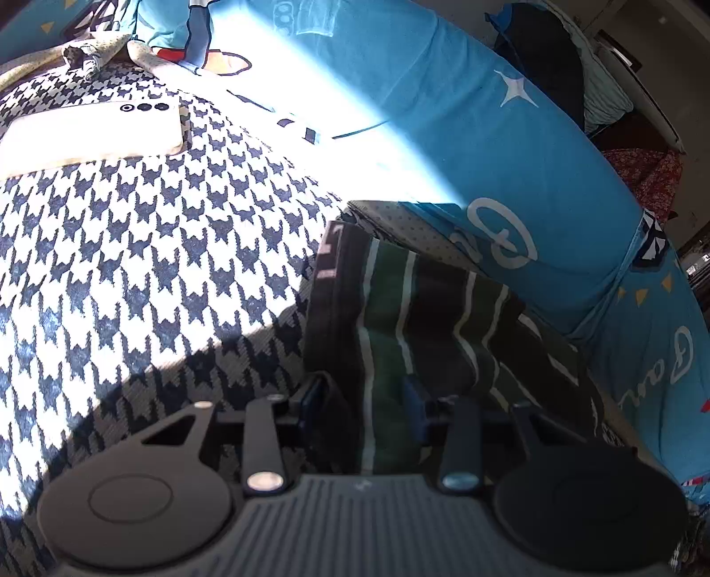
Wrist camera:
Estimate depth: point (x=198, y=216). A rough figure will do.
I'd say 18 centimeters.
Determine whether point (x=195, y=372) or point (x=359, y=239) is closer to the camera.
Point (x=195, y=372) is nearer the lens.
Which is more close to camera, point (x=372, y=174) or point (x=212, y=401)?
The closer one is point (x=212, y=401).
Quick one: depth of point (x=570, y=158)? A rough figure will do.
23 centimeters, roughly.
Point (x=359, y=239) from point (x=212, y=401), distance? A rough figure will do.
My estimate is 15 centimeters.
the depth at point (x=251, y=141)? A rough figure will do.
Depth: 24 centimeters.
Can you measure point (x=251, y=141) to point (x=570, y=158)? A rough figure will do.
It comes to 28 centimeters.
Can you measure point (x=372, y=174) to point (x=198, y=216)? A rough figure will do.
approx 16 centimeters
